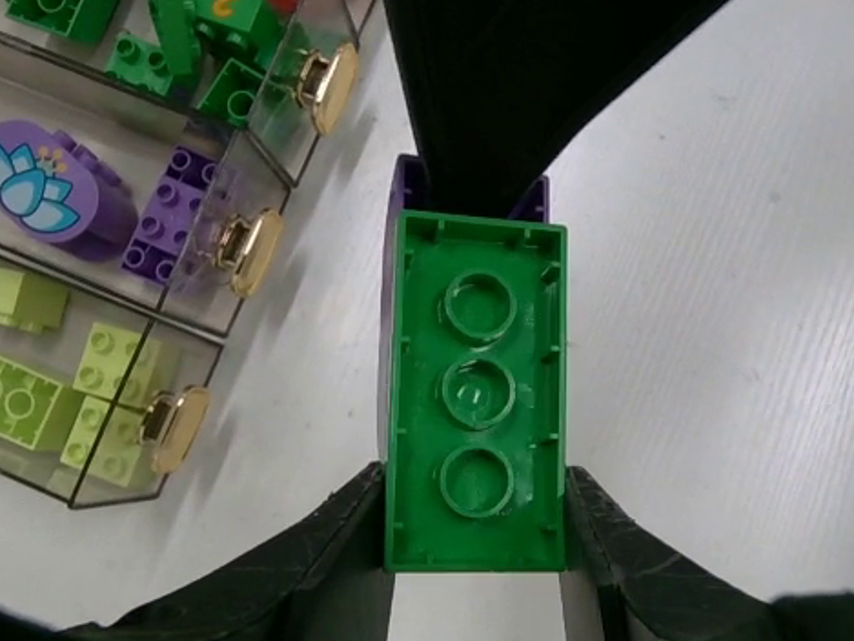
**What does the green lego @ (479, 295) measure across?
A. 0.3 in
B. 0.6 in
C. 1.2 in**
C

**I need the length of the green lego @ (479, 295).
A. 1.0 in
B. 1.6 in
C. 0.7 in
D. 2.5 in**
D

**How far off is the green lego @ (479, 295) from the green brick @ (119, 463)?
A. 8.6 in
B. 18.7 in**
A

